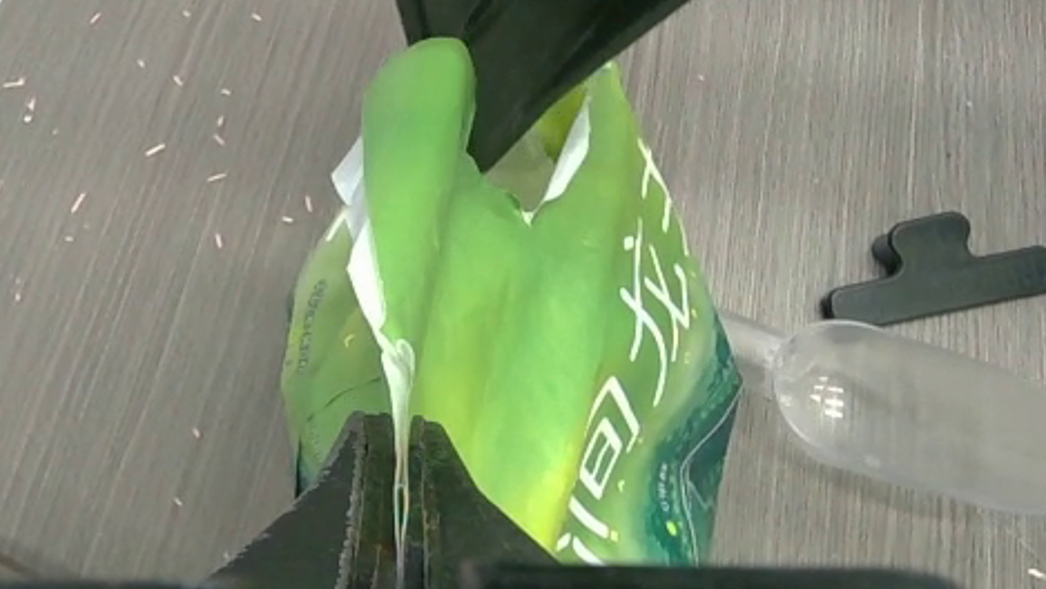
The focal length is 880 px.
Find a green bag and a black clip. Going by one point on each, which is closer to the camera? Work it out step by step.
Green bag: at (520, 304), depth ≈ 18.5 cm
Black clip: at (937, 275), depth ≈ 39.4 cm
Comparison: 18.5 < 39.4
Closer to the camera: green bag
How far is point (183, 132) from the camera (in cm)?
50.3
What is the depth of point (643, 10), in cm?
15.2
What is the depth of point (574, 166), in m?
0.201
